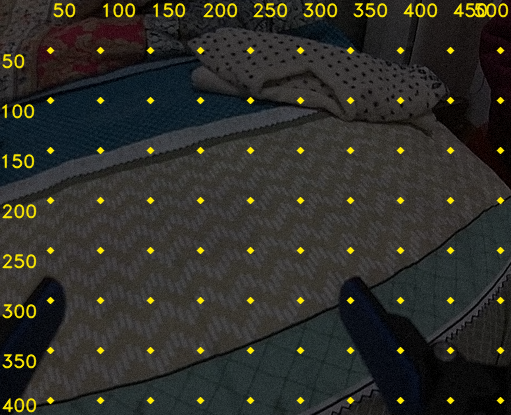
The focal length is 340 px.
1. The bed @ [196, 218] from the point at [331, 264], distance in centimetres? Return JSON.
{"answer_cm": 15.4}
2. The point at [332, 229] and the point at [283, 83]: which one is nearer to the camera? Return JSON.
{"answer": "point at [332, 229]"}
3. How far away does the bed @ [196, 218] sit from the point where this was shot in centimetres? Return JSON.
{"answer_cm": 36.8}
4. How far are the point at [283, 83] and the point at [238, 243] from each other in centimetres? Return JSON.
{"answer_cm": 32.3}
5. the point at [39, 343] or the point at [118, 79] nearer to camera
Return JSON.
{"answer": "point at [39, 343]"}
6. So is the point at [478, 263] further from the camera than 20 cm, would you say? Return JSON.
{"answer": true}
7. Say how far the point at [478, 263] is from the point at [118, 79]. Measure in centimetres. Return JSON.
{"answer_cm": 68.5}
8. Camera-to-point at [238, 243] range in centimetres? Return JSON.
{"answer_cm": 34.8}
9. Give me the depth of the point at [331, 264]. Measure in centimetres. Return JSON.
{"answer_cm": 33.6}
